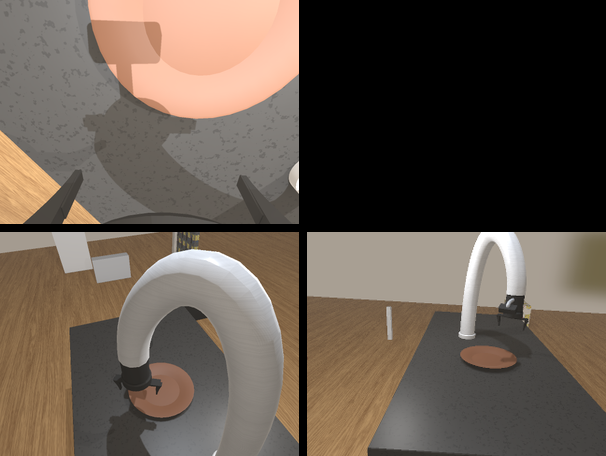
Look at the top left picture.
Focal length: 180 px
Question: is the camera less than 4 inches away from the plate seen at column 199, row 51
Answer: Nope.

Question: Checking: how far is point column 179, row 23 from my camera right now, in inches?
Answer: About 7.4 inches.

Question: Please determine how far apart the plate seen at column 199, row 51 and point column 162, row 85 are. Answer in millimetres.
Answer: About 54 millimetres.

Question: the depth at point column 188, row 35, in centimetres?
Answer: About 19.3 centimetres.

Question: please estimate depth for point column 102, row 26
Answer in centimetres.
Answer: About 17.8 centimetres.

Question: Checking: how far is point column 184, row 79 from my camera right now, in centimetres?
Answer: About 21.3 centimetres.

